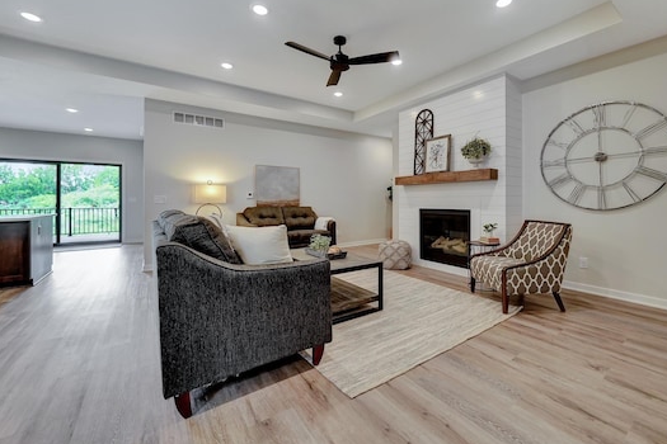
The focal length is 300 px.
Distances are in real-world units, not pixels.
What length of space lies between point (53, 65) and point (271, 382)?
4557mm

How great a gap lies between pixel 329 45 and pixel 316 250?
8.01 feet

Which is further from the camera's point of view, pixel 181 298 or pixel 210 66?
pixel 210 66

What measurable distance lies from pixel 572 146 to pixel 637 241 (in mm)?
1238

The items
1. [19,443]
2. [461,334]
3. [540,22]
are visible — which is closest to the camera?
[19,443]

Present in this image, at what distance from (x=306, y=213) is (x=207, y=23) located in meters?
3.64

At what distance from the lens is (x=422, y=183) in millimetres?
4639

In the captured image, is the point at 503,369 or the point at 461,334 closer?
the point at 503,369

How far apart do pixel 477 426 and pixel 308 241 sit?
175 inches

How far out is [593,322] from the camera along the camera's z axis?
2.47m

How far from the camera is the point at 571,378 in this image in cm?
172

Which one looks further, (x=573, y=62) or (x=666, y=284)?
(x=573, y=62)

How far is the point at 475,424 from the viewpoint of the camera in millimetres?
1430

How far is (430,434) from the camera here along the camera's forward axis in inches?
54.6

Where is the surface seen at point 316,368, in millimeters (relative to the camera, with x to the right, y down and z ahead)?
(-90, 940, 1982)

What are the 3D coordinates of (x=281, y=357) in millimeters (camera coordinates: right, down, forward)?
(-293, 796, 1838)

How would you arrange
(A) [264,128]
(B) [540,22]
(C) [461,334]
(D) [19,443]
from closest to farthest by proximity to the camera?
(D) [19,443] → (C) [461,334] → (B) [540,22] → (A) [264,128]

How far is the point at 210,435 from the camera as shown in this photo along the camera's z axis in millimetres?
1475

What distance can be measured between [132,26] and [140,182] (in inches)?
236

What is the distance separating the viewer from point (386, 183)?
769 centimetres

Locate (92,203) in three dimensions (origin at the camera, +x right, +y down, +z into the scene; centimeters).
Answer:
(-632, -51, 856)

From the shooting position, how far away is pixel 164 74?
4450 mm

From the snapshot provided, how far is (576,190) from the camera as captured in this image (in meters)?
3.31
